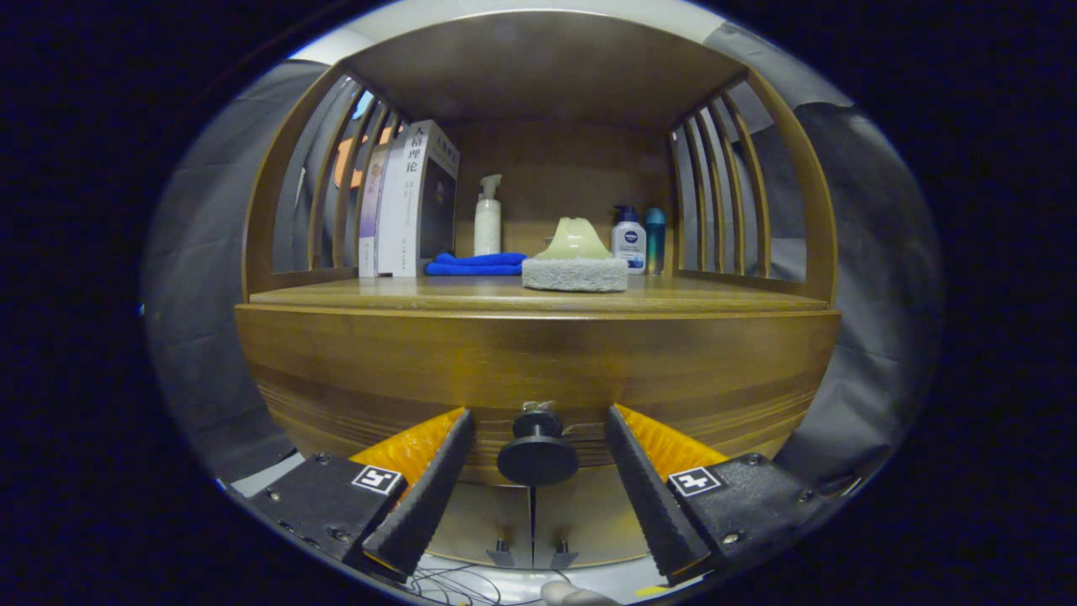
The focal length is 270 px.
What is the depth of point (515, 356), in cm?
13.7
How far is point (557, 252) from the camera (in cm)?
17.3
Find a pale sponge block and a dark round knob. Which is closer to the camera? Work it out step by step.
Pale sponge block: pixel (551, 274), depth ≈ 16.9 cm
Dark round knob: pixel (536, 457), depth ≈ 10.5 cm
Compare the depths: 10.5 < 16.9
Closer: dark round knob
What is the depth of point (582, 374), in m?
0.14
